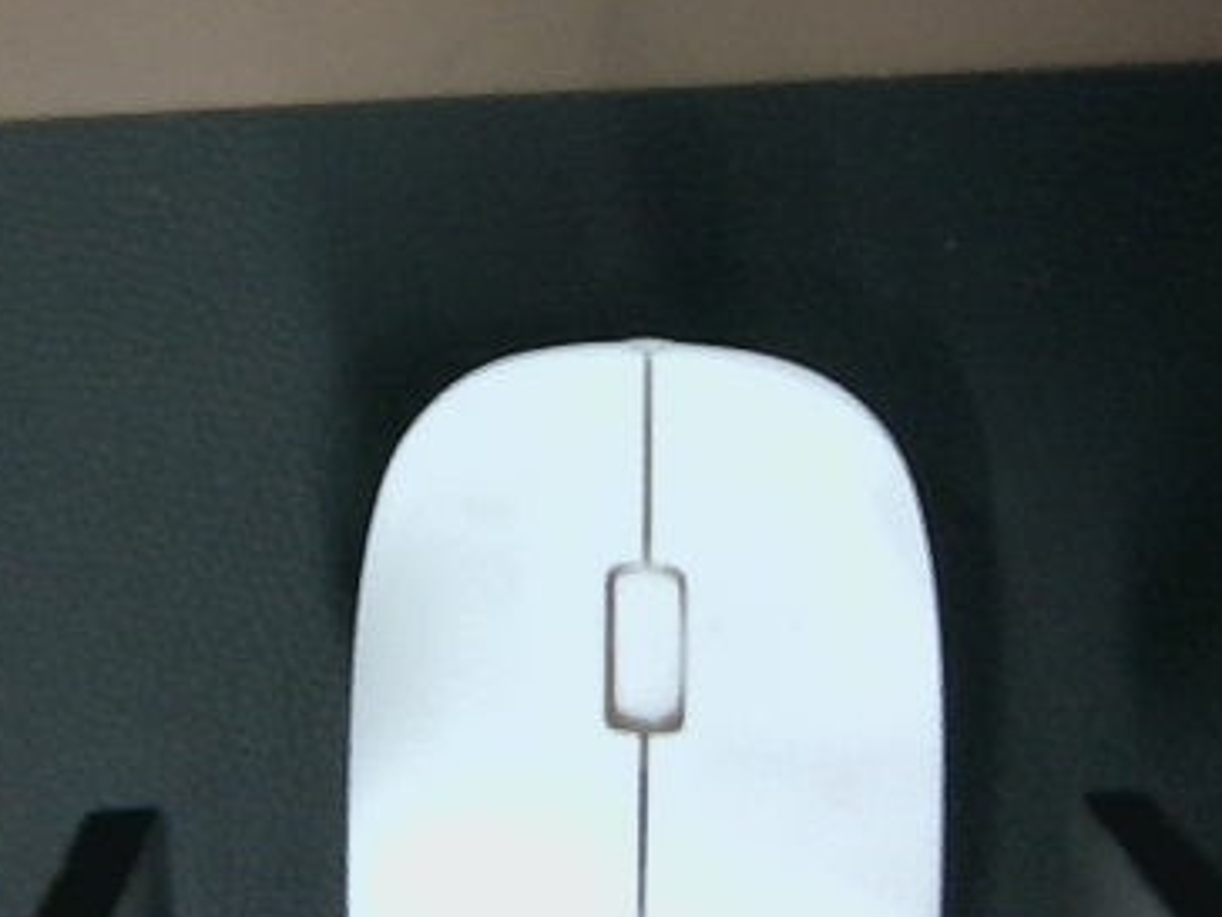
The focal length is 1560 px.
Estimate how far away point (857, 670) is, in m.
0.150
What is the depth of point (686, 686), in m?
0.150
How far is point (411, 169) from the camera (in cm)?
16.6
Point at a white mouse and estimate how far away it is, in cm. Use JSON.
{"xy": [646, 844], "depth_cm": 15.2}
